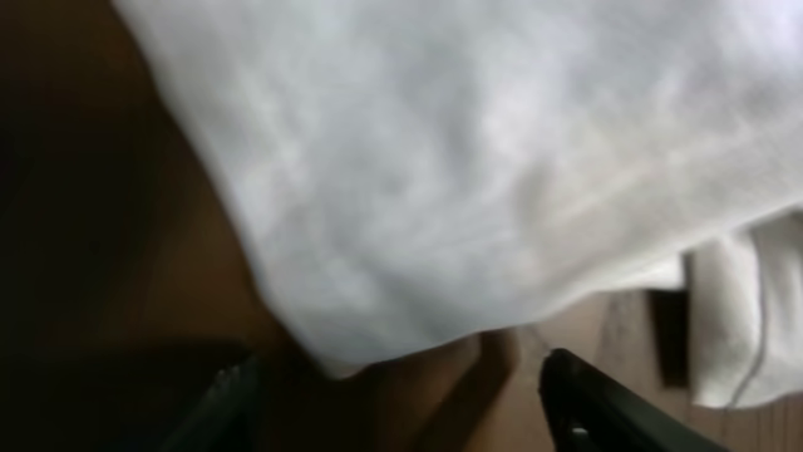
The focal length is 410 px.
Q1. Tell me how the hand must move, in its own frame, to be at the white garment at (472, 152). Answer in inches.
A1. The gripper should go 0.6in right, 2.0in up and 0.3in forward.

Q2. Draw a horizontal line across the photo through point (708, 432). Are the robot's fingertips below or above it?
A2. The robot's fingertips appear above point (708, 432) in the photo.

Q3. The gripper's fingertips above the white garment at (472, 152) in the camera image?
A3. No.

